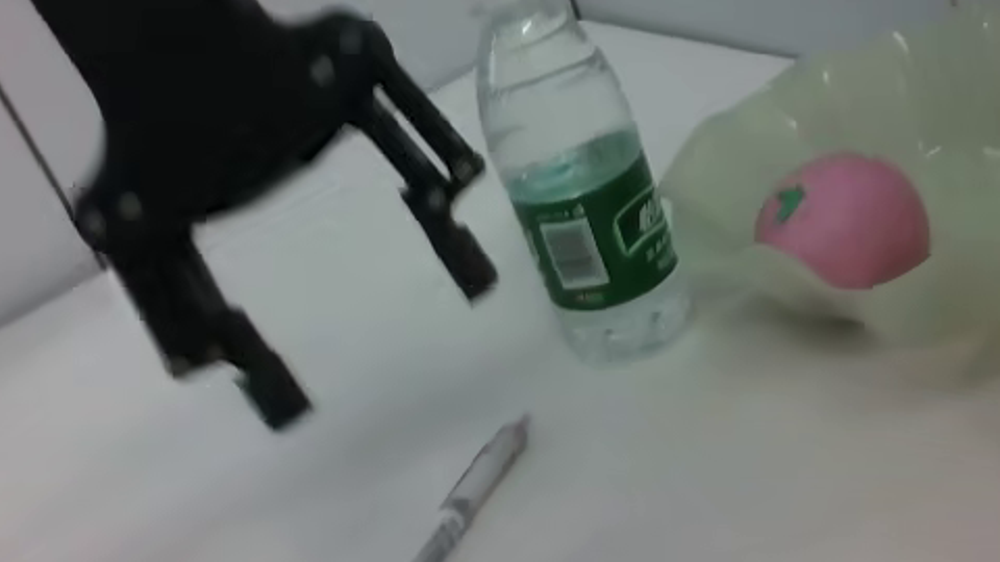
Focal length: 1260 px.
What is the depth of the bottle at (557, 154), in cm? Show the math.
Real span ~ 5.8 cm
Edges: (501, 178), (634, 123)
Span in pixels = sqrt((634 - 501)**2 + (178 - 123)**2) = 144 px
Depth = focal length * real span / span in pixels = 1260 * 5.8 / 144 = 50.8 cm
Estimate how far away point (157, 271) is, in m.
0.366
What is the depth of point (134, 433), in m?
0.644
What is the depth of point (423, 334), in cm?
62.3
